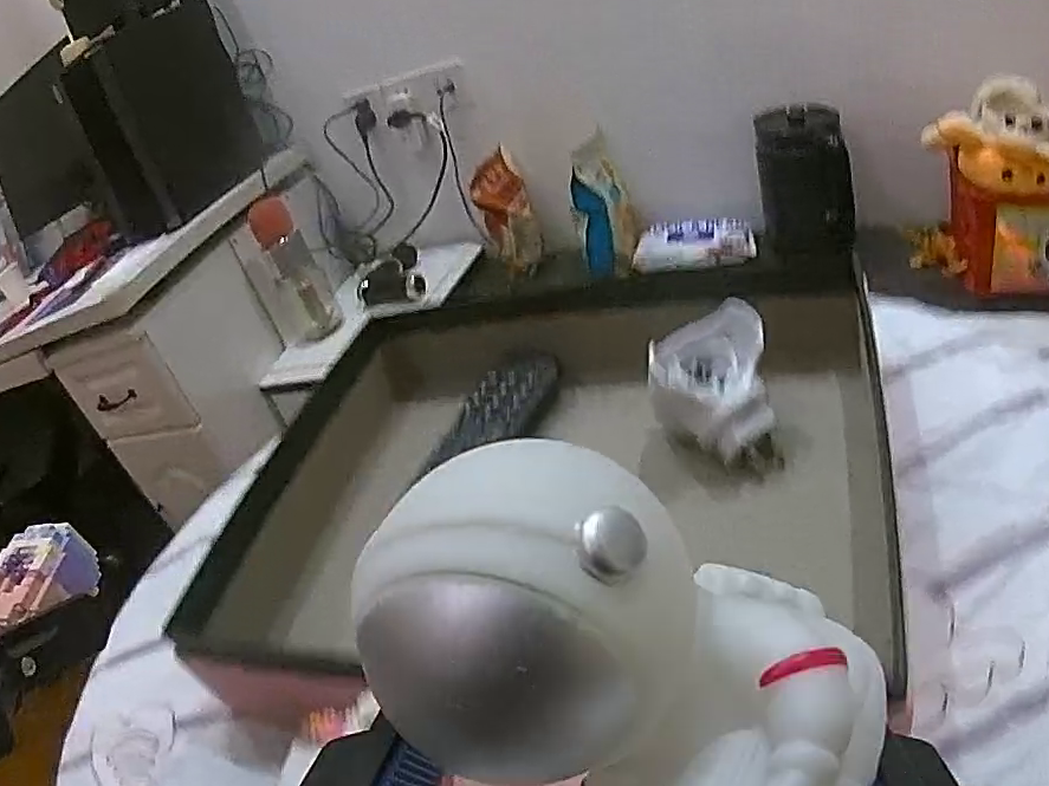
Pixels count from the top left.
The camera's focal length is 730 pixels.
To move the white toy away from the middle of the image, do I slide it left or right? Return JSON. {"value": "right"}
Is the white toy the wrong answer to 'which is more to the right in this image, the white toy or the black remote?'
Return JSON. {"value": "no"}
